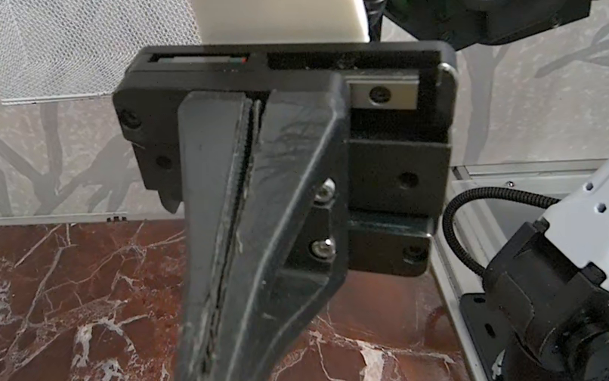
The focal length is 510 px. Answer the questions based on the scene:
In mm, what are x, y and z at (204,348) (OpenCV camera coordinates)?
(-22, 31, 109)

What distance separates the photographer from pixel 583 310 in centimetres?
37.9

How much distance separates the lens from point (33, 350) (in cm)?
49.9

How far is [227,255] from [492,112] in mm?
644

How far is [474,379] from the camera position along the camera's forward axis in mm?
500

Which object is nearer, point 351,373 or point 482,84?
point 351,373

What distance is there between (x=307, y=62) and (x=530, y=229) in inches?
12.09

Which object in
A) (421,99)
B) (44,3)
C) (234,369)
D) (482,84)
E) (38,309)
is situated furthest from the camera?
(482,84)

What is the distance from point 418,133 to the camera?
0.516 ft

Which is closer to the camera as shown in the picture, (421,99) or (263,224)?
(263,224)

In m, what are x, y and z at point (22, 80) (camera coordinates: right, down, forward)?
(-0.304, -0.110, 0.495)

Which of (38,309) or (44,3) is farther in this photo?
(38,309)

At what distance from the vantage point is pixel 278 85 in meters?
0.141

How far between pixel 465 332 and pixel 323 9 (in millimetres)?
455

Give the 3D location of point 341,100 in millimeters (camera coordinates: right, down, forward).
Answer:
(8, -22, 137)

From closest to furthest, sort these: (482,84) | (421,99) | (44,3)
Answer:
(421,99) → (44,3) → (482,84)

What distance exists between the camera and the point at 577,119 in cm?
72.3

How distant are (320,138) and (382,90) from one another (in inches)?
1.27

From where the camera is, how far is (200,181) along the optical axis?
0.421 ft

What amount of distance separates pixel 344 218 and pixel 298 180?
0.113ft

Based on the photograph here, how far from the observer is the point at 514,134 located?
72.6 centimetres

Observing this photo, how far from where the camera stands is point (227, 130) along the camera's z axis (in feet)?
0.442

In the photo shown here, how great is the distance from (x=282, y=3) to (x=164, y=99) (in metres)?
0.043
